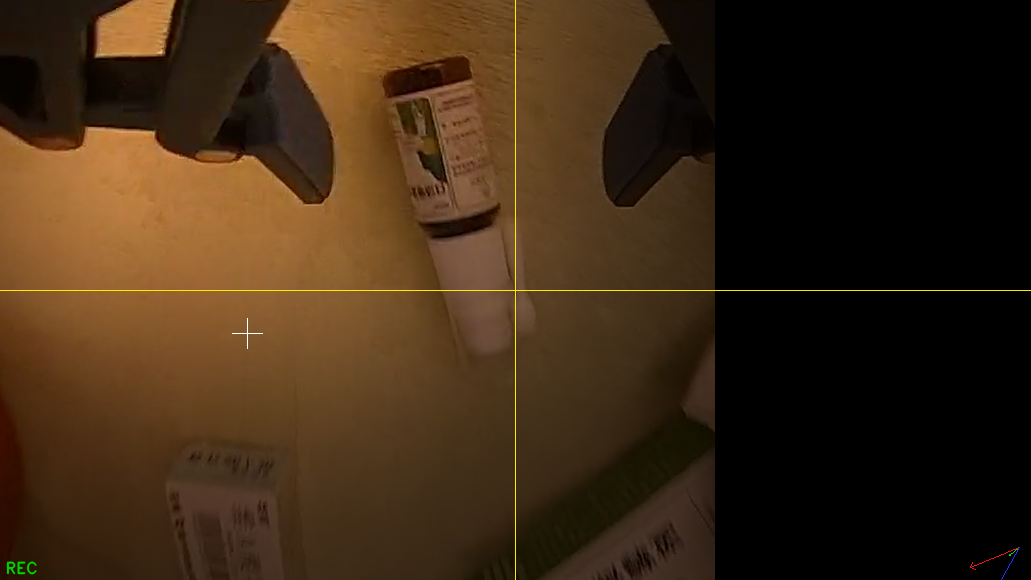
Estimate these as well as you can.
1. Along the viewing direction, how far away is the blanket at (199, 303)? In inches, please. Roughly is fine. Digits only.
9
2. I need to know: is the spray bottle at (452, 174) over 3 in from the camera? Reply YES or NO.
YES.
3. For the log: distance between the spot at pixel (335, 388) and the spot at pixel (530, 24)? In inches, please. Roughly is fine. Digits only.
5
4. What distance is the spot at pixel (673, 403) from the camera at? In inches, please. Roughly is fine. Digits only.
9
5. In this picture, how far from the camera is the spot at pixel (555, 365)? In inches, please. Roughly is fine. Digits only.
9
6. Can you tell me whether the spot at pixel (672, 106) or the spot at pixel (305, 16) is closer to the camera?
spot at pixel (672, 106)
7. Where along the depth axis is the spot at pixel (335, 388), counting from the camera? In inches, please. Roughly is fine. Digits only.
9
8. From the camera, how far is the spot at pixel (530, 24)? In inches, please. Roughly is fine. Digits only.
8
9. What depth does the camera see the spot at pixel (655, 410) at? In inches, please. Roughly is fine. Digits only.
9
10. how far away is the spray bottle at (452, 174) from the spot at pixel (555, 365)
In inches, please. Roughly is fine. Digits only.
3
